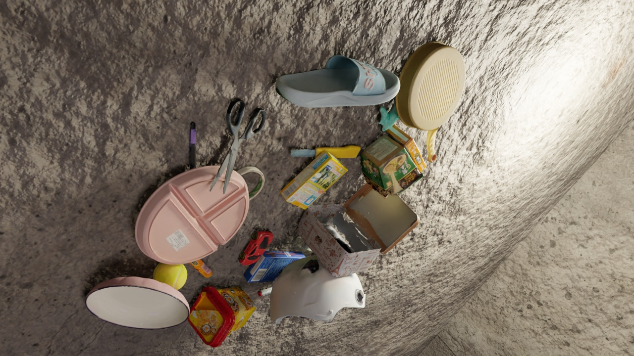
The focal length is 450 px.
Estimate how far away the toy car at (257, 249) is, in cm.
106.2
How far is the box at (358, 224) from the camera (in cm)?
112.0
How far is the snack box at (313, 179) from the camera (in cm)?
101.1
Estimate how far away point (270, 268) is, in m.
1.150
